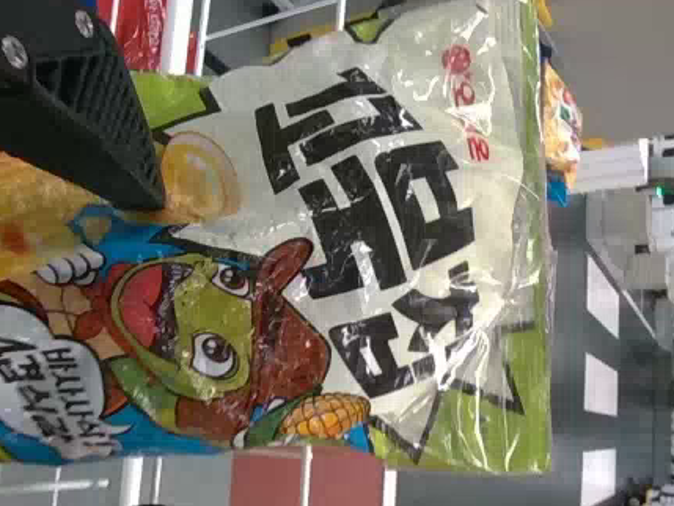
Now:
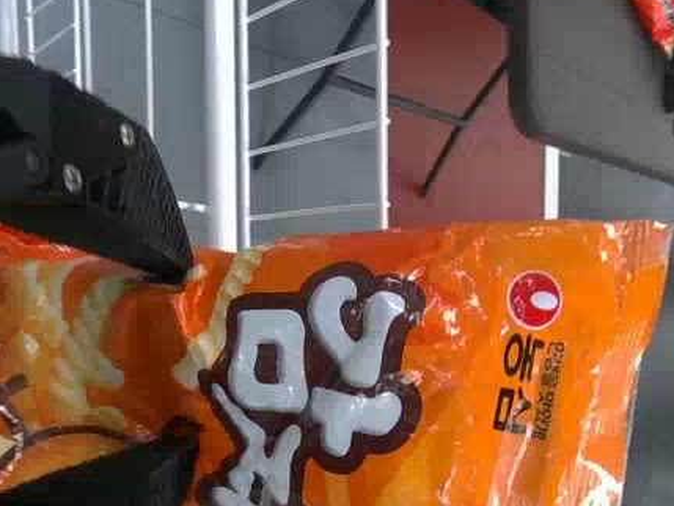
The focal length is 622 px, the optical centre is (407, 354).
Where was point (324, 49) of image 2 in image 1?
hidden
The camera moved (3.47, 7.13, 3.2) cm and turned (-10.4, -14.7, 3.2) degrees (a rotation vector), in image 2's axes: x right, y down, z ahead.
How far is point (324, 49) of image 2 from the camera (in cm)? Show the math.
Match in image 1: hidden, so can't triangulate
Estimated depth ≈ 146.6 cm
